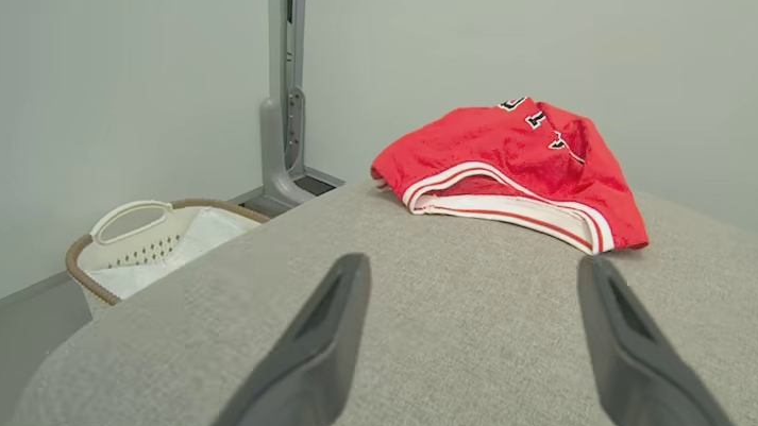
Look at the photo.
Give me the longest visible dimension of the garment. Roughly is fine.
About 21 cm.

how far away is the garment from the basket
Roughly is fine.
Straight line: 57 cm.

Which is closer to the camera if you compare the basket and the garment?
The garment is closer to the camera.

